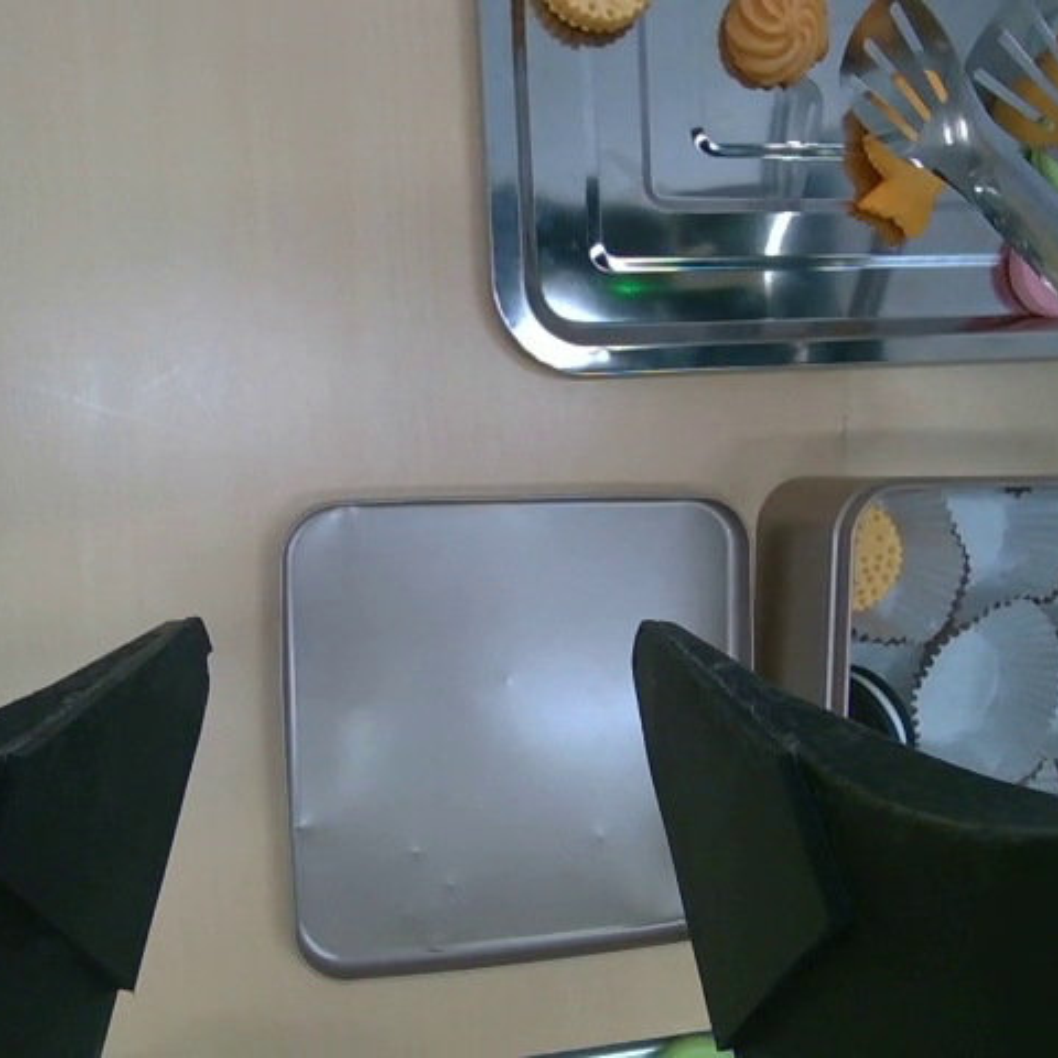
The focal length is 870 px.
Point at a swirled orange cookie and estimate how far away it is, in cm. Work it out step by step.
Location: (772, 38)
Opposite edges: (724, 44), (827, 44)
Apparent size = 827 − 724 = 103 px
Physical size ≈ 4.0 cm
Depth = focal length × physical size / apparent size = 870 × 4.0 / 103 = 33.8 cm
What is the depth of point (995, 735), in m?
0.354
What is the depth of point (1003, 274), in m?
0.364
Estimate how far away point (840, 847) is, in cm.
7.2
